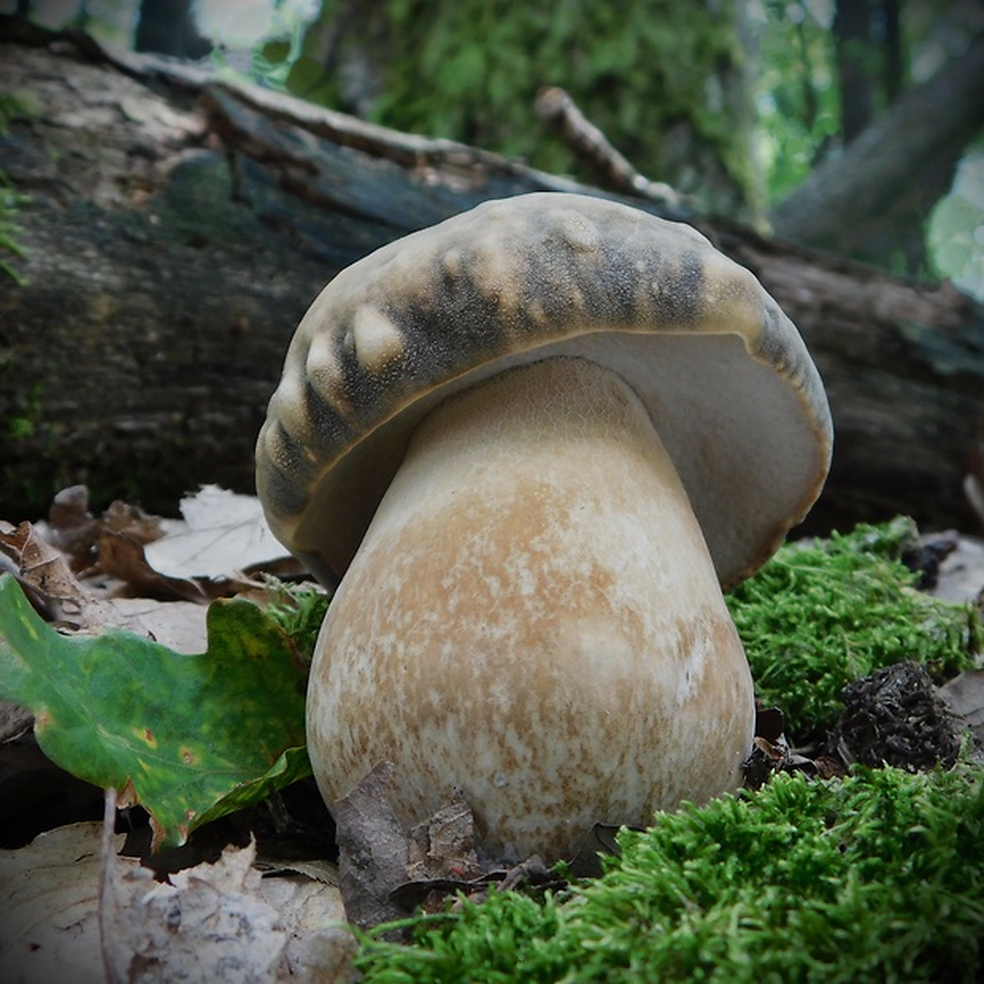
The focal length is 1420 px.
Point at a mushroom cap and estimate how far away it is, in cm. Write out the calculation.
Position in the image: (529, 316)
Edge pixels: (286, 369), (810, 364)
Span in pixels = √((810 − 286)² + (369 − 364)²) = 524 px
Physical span ≈ 8.9 cm
Distance from the camera = focal length × physical span ÷ span in pixels = 1420 × 8.9 ÷ 524 = 24.1 cm
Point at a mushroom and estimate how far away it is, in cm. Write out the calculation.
Position in the image: (538, 513)
Edge pixels: (500, 856), (576, 199)
Span in pixels = √((576 − 500)² + (856 − 199)²) = 661 px
Physical span ≈ 11.0 cm
Distance from the camera = focal length × physical span ÷ span in pixels = 1420 × 11.0 ÷ 661 = 23.6 cm
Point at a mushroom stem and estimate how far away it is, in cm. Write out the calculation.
Position in the image: (532, 621)
Edge pixels: (513, 859), (551, 359)
Span in pixels = √((551 − 513)² + (859 − 359)²) = 501 px
Physical span ≈ 8.2 cm
Distance from the camera = focal length × physical span ÷ span in pixels = 1420 × 8.2 ÷ 501 = 23.2 cm
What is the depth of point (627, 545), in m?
0.237
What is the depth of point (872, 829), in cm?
20.6
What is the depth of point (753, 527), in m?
0.300
